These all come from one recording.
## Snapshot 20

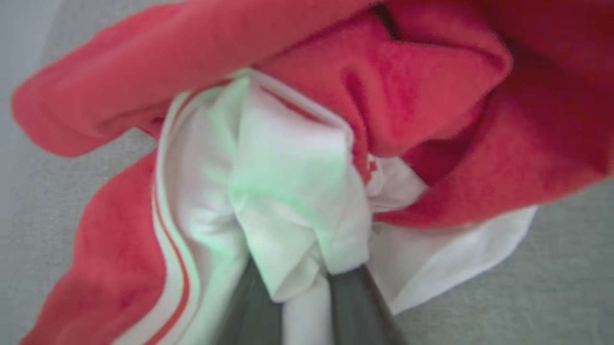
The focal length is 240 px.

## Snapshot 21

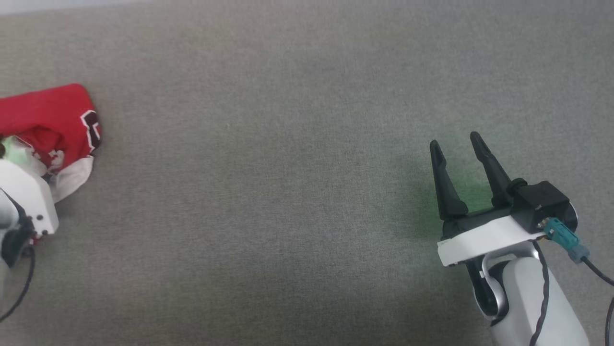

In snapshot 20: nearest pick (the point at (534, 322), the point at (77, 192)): point at (534, 322)
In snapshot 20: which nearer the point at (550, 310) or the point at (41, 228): point at (550, 310)
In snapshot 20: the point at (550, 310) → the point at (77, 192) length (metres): 0.244
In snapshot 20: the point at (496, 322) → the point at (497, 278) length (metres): 0.018
